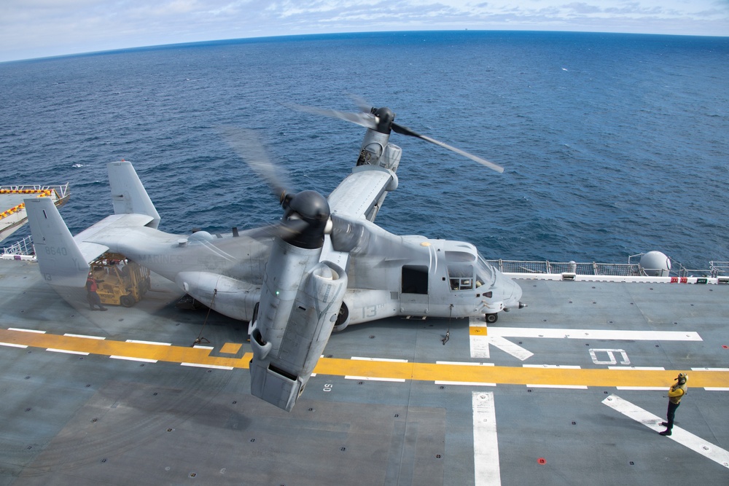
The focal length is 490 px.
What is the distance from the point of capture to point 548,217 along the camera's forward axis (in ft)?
155

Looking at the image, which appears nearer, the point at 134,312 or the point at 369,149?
the point at 134,312

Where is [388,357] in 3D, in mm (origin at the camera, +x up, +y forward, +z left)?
(-4559, 19531, -973)

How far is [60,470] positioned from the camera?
14.7 m

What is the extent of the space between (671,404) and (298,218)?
41.2ft

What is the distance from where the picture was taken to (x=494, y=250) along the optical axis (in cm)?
4109

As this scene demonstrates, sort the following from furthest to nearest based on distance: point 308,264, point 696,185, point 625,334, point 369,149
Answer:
1. point 696,185
2. point 369,149
3. point 625,334
4. point 308,264

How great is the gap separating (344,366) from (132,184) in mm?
15189

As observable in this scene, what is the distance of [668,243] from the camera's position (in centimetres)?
4269

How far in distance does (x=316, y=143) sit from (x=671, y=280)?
54.8m

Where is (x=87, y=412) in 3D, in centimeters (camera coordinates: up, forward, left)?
(-587, 1702, 963)

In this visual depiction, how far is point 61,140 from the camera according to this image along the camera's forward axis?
78.3m

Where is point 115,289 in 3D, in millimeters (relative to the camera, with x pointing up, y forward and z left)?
(-2201, 23125, 11742)

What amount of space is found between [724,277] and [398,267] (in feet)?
55.3

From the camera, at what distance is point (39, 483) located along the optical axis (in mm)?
14250

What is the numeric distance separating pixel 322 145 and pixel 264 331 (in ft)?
190

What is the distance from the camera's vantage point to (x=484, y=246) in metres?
41.5

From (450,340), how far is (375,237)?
6.77 metres

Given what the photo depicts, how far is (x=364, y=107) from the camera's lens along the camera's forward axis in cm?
2923

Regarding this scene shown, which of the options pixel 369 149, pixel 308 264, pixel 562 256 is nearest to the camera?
pixel 308 264

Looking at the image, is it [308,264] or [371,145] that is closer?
[308,264]

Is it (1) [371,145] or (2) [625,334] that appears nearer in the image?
(2) [625,334]

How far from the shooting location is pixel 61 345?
20641mm
